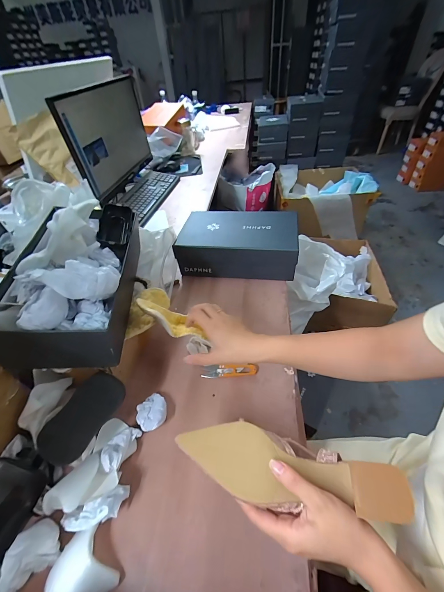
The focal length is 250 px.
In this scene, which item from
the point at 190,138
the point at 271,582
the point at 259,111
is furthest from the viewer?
the point at 259,111

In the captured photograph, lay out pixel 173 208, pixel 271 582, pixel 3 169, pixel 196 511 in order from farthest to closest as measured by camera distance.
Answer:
1. pixel 3 169
2. pixel 173 208
3. pixel 196 511
4. pixel 271 582

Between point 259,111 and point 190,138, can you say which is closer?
point 190,138

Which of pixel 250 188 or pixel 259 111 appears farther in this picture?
pixel 259 111

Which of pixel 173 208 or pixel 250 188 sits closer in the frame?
pixel 173 208

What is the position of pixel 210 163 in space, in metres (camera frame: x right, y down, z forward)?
(-0.062, -0.706, 1.339)

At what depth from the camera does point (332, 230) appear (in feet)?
4.809

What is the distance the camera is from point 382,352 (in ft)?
1.176

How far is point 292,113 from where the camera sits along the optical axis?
4.870ft

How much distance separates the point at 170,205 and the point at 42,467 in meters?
0.833

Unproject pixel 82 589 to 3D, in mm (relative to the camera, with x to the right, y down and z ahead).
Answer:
(-158, 332, 285)

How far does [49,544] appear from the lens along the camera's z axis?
0.307m

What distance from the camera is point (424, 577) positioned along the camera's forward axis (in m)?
0.270

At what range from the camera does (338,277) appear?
0.750m

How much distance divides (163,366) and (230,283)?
0.863ft

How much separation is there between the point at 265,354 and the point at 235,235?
0.340 metres

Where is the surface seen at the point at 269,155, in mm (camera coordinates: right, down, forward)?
(307, -912, 1633)

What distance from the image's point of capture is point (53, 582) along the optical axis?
0.289 m

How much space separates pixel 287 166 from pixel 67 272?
5.418 feet

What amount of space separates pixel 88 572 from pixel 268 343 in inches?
13.74

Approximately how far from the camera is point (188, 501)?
1.120 ft

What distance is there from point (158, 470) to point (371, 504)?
0.902ft

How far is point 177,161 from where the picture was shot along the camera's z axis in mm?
1252
